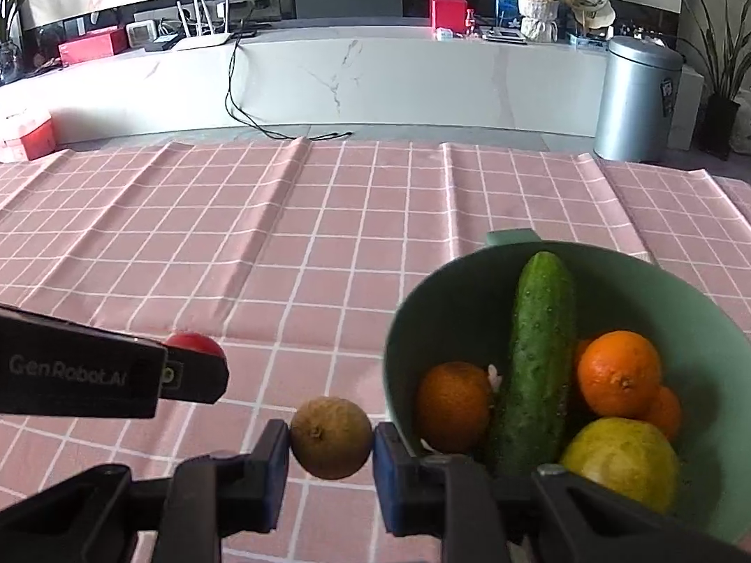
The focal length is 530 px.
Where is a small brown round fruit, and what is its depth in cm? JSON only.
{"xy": [332, 437], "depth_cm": 13.4}
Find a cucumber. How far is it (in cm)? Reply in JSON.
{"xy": [540, 357], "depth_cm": 24.0}
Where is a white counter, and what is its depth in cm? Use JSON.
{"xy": [411, 77], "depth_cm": 158.1}
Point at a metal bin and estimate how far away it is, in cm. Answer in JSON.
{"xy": [638, 98], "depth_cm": 127.0}
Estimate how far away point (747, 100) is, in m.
1.431
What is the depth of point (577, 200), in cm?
47.2
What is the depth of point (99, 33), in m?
1.707
